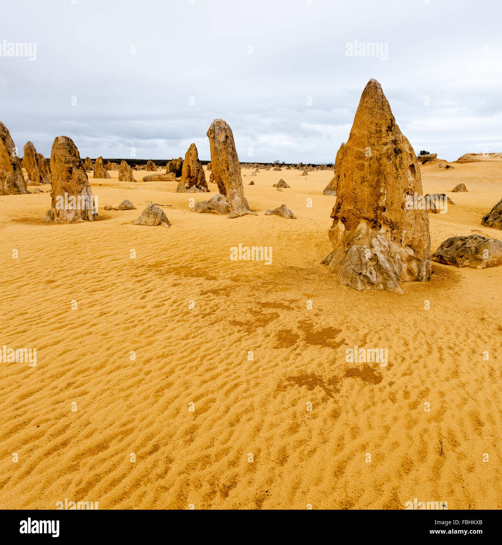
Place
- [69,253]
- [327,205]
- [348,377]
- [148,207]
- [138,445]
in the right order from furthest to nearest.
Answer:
[327,205]
[148,207]
[69,253]
[348,377]
[138,445]

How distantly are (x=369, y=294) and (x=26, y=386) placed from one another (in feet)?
21.4

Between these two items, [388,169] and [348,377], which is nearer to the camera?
[348,377]

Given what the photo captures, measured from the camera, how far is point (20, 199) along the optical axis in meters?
17.6

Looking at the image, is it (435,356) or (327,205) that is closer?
(435,356)

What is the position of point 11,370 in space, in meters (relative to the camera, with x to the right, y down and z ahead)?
(-3.33, 1.36, 4.31)

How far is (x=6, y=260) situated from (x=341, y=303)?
8809 mm

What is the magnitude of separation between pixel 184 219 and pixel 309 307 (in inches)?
361

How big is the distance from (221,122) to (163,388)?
1623cm

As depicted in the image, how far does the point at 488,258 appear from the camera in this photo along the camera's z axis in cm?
869

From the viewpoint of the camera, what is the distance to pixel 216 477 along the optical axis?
2.91 m

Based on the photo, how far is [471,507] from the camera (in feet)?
8.71

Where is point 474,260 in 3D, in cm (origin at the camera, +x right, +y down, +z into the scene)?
(642, -35, 886)

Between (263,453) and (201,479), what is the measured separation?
0.66 meters

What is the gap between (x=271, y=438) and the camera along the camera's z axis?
3.36 meters

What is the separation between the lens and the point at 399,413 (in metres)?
3.71

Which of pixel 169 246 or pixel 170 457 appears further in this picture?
pixel 169 246

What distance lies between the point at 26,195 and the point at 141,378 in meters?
20.3

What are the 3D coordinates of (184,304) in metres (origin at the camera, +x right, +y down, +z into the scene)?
(-1.41, 0.67, 6.51)

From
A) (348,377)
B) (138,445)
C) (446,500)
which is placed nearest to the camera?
(446,500)

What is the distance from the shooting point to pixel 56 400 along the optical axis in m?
3.81

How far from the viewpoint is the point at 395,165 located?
7.58m

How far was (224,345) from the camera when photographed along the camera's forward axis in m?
5.12
